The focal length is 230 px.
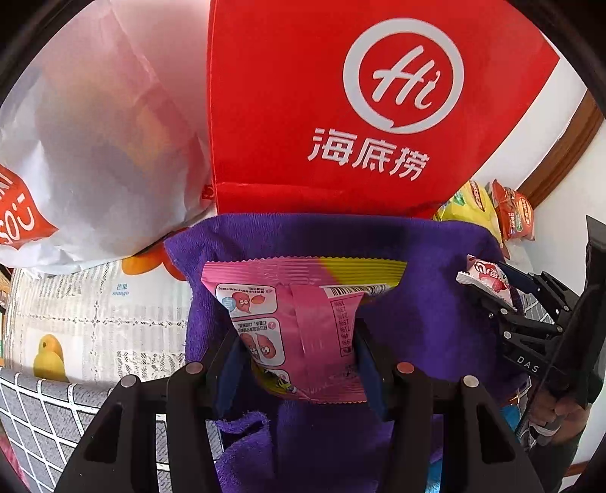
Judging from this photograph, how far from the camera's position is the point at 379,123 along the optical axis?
0.125 meters

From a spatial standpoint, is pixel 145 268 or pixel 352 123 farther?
pixel 145 268

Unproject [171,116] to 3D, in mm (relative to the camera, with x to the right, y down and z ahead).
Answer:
(-90, -103, 122)

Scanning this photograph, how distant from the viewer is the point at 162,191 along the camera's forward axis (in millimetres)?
142

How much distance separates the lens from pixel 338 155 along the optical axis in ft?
0.485

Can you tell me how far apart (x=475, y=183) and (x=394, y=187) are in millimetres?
236

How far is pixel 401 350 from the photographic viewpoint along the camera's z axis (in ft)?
0.561

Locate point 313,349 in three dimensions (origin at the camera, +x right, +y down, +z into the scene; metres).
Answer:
(0.006, 0.035, 0.091)

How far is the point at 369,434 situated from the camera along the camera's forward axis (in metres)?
0.133

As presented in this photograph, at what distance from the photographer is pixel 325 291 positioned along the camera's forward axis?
3.93 inches

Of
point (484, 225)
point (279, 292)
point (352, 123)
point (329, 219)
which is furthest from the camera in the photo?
point (484, 225)

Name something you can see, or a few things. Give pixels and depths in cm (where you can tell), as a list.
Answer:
- purple towel [427, 303]: 19.7 cm
- tall red bag [341, 113]: 11.8 cm
- white plastic bag [99, 151]
- lychee packet [483, 278]: 16.1 cm

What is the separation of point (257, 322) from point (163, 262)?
126 mm

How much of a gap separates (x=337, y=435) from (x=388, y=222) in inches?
7.05

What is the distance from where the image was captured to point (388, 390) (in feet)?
0.206

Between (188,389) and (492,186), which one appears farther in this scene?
(492,186)

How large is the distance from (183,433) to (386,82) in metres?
0.177

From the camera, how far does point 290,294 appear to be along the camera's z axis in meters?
0.098
